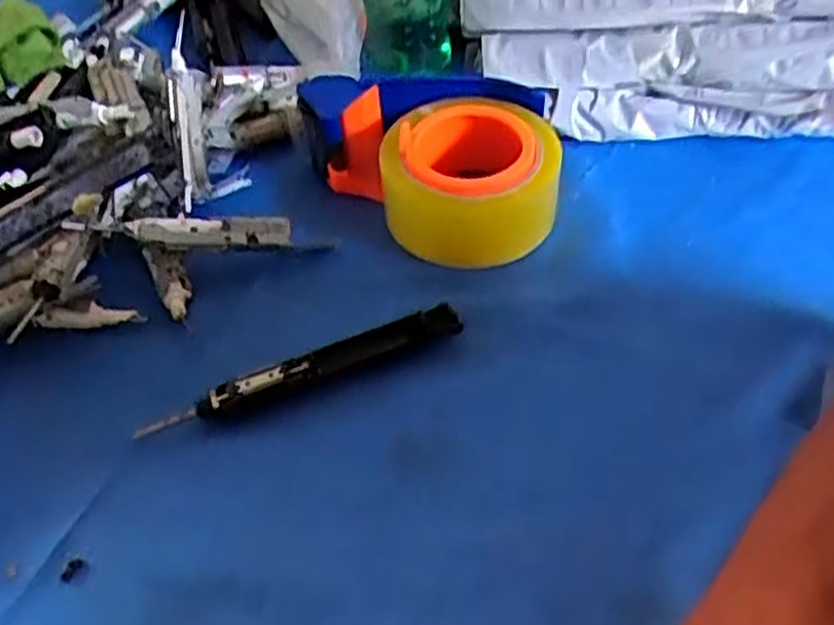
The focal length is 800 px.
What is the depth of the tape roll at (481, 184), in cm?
47.3
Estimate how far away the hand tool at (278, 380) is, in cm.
40.8
